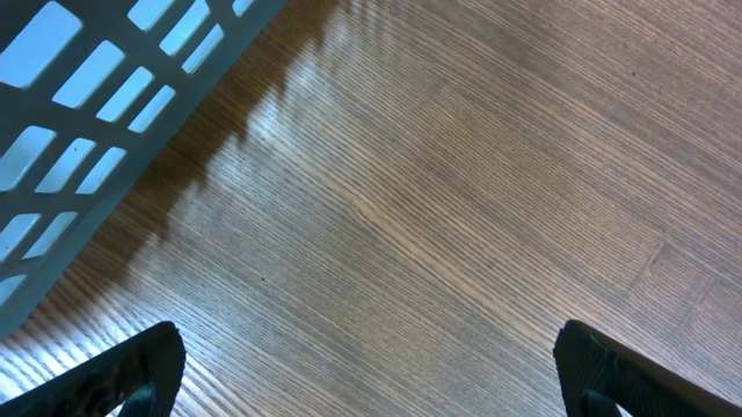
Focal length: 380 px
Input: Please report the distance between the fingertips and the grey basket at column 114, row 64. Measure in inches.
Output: It's 5.4 inches.
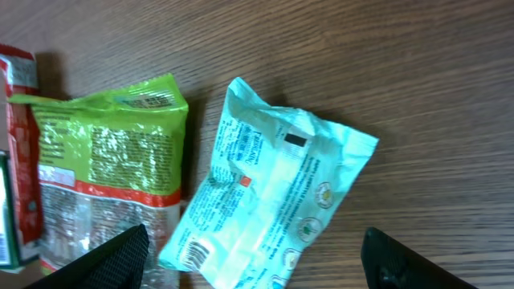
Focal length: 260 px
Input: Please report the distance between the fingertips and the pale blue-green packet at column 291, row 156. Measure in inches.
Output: It's 1.7 inches.
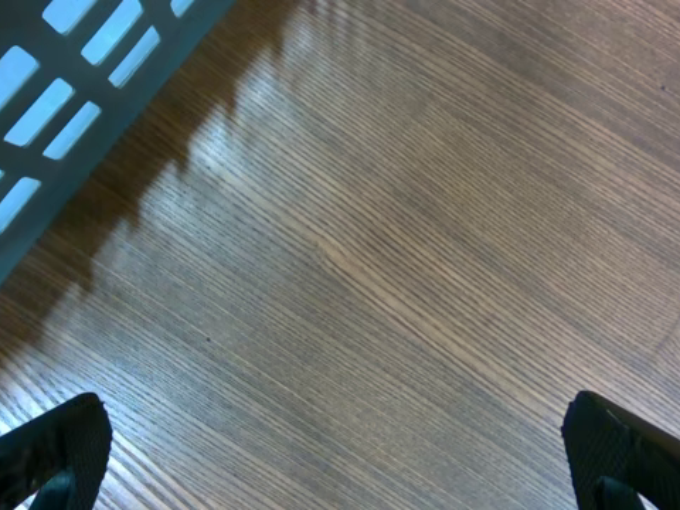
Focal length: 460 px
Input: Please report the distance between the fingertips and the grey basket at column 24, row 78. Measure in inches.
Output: It's 5.3 inches.
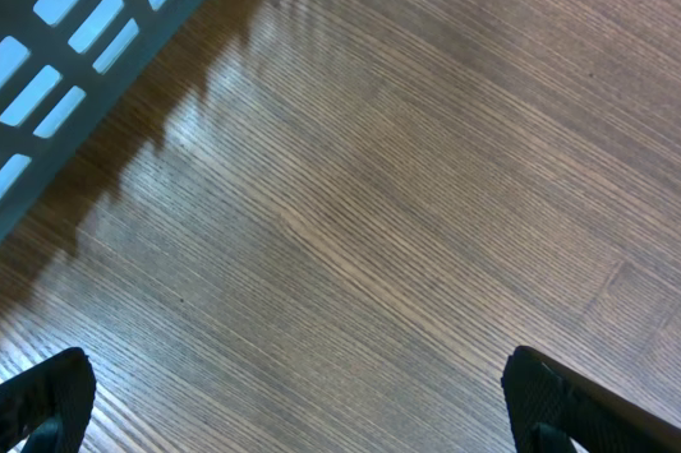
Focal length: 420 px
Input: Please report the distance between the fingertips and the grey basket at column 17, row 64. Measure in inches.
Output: It's 5.3 inches.
